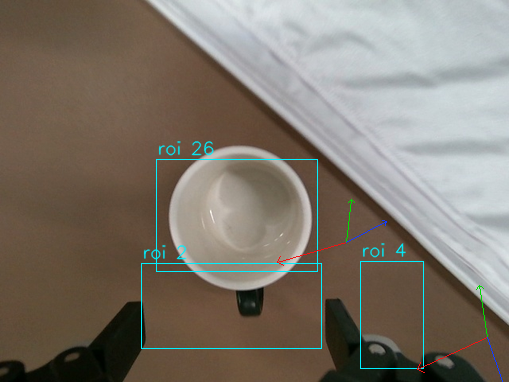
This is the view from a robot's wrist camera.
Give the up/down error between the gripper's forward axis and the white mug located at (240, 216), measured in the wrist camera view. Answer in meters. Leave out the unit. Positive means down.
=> -0.025
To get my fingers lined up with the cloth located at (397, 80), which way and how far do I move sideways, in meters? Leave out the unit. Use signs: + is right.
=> +0.137
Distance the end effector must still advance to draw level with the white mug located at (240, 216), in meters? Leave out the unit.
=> 0.115
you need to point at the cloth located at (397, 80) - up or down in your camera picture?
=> up
